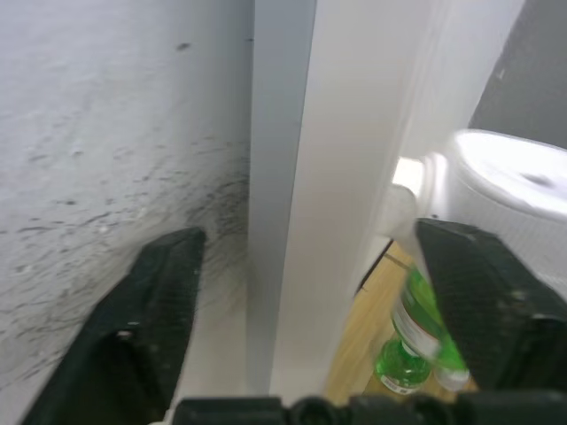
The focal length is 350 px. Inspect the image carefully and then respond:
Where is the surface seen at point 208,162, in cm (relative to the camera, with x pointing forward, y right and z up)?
(9.8, -2.0, 1.4)

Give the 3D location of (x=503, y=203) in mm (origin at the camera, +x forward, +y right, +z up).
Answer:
(94, 61, 2)

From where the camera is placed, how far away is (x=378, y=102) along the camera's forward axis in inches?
2.71

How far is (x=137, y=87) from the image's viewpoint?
0.072 meters

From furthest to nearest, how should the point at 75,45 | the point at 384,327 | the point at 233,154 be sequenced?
the point at 384,327 > the point at 233,154 > the point at 75,45

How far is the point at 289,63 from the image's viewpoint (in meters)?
0.065

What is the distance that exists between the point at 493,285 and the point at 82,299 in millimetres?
94

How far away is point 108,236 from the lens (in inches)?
3.27

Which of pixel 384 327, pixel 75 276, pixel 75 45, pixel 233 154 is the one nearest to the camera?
pixel 75 45

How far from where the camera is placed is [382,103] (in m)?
0.069

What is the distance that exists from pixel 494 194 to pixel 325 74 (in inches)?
2.48

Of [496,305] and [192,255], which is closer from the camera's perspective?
[496,305]

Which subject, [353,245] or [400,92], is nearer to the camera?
[400,92]

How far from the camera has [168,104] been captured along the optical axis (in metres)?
0.079

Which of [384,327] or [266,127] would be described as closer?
[266,127]

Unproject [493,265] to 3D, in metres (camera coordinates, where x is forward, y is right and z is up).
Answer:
(0.071, 0.044, -0.011)

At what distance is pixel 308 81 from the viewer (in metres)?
0.064

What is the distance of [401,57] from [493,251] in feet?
0.150

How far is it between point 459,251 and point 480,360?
2.5 centimetres

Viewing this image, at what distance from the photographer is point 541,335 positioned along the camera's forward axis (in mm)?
62

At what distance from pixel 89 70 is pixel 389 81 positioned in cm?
5.6

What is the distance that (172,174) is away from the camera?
89mm

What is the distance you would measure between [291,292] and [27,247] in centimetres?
6.3
